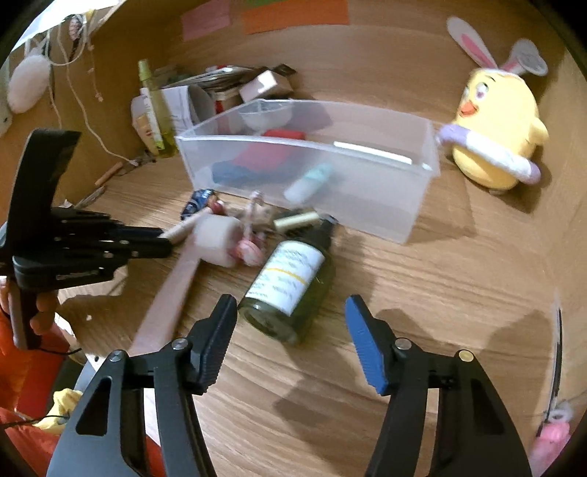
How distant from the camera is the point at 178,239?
20.0cm

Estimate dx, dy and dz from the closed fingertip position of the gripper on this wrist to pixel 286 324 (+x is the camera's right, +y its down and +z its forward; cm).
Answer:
(-0.3, 0.4, -2.2)

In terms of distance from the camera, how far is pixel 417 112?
0.304m

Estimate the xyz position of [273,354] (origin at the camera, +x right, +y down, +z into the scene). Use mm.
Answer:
(-10, 68, 127)

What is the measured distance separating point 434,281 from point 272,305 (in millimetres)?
126

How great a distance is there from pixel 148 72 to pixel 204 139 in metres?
0.283

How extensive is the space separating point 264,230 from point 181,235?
83mm

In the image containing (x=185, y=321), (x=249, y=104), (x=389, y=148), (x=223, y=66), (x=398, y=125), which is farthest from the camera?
(x=223, y=66)

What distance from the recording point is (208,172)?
240 millimetres

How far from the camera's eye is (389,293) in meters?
0.147

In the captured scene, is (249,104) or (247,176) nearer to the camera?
(247,176)

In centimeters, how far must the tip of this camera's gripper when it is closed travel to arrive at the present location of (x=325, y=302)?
3.1

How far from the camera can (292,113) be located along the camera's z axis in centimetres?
29.6

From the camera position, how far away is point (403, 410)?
0.041 meters

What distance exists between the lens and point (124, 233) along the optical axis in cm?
16.6

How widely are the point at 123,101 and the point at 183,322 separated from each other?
1.762ft

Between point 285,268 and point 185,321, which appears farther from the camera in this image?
point 185,321

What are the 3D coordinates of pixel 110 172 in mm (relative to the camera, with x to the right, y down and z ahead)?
(-415, -166, 386)

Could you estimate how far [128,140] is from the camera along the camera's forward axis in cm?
40.3

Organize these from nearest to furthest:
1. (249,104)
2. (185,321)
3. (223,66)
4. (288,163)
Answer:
(185,321)
(288,163)
(249,104)
(223,66)

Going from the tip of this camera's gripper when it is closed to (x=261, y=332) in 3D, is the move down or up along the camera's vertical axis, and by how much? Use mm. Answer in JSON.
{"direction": "down", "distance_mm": 21}

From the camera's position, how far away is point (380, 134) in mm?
258

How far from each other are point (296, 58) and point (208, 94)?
0.178 metres

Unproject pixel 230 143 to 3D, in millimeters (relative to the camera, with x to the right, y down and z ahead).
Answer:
(-54, -92, 189)

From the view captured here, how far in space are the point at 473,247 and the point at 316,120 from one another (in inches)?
10.14

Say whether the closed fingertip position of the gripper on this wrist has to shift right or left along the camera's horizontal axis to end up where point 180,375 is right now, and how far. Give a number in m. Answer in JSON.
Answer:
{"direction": "left", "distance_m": 0.035}
